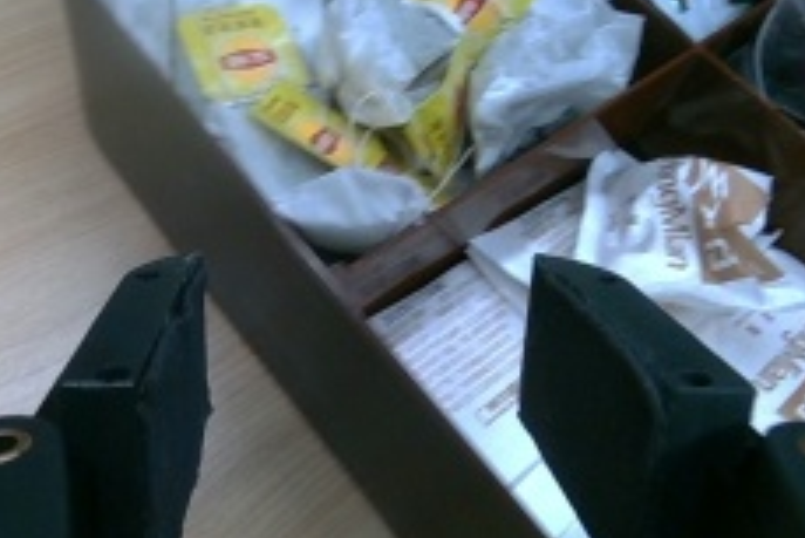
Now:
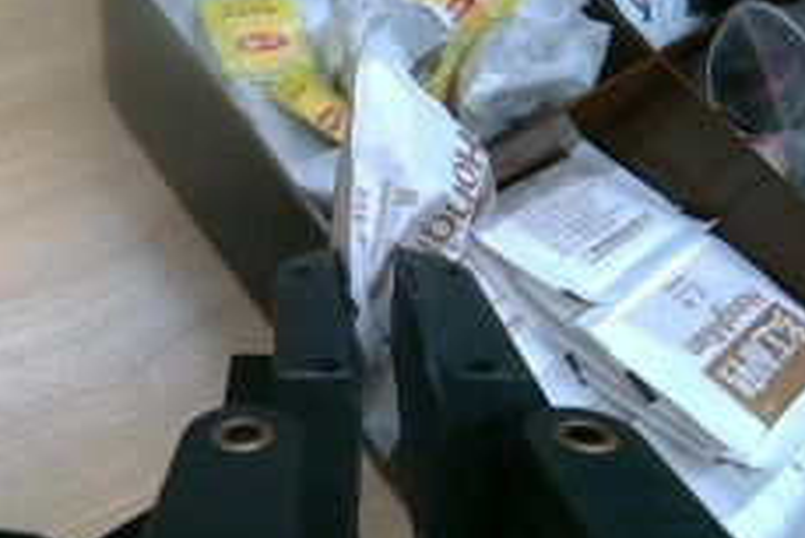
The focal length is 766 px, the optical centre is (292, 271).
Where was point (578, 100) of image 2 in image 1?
[609, 103]
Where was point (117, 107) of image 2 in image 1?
[96, 139]
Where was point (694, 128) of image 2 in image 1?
[746, 128]
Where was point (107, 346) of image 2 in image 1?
hidden
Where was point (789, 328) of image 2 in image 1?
out of view
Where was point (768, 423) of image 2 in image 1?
out of view
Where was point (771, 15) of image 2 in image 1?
out of view
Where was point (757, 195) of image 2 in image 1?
out of view
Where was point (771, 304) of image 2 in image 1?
out of view
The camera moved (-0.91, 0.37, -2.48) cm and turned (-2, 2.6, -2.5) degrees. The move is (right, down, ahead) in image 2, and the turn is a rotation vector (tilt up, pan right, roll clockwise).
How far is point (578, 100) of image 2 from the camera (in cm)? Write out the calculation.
In image 1: (609, 103)
Lens distortion: small
With the camera's turn undone = (609, 103) rotated by (2, -2.6, 2.5) degrees = (579, 91)
Parallax in y = 91 - 100 = -9 px, too small to triangulate
Depth ~ 21.6 cm
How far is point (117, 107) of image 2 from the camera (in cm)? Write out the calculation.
In image 1: (96, 139)
Lens distortion: small
With the camera's turn undone = (96, 139) rotated by (2, -2.6, 2.5) degrees = (64, 100)
Parallax in x = 64 - 117 = -53 px
Pixels from centre = 64 - 292 = -228 px
Depth = (focal length * move right - pixels from centre * move ahead) / parallax = (766 * (-0.91) - (-228) * (-2.48)) / (-53) = (-697.06 - 565.44) / (-53) = -1262.5 / (-53) = 23.8 cm
